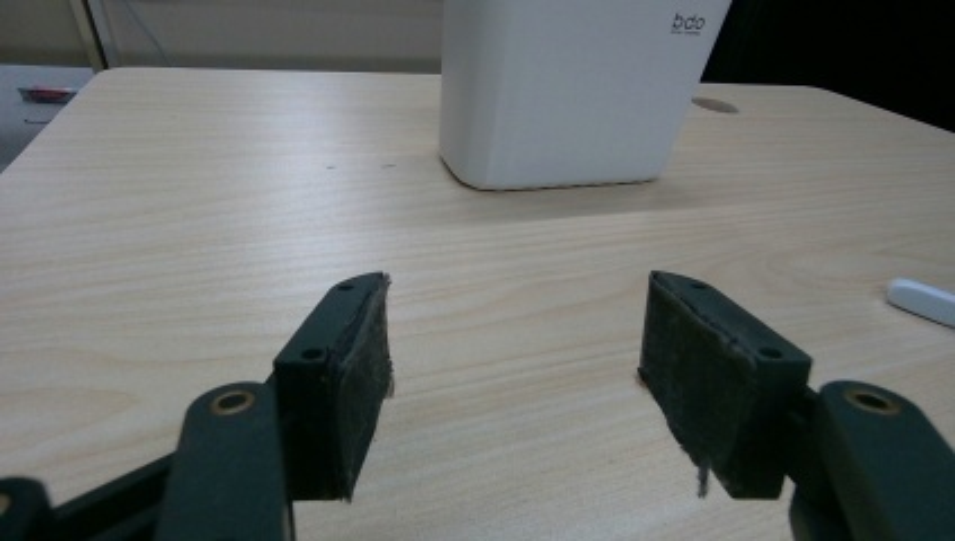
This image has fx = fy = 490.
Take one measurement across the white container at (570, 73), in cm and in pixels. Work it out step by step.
True size: about 14.2 cm
Edge pixels: (442, 94), (690, 94)
Apparent size = 690 - 442 = 248 px
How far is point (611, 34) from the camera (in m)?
0.24
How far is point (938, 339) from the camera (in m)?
0.22
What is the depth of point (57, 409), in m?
0.14
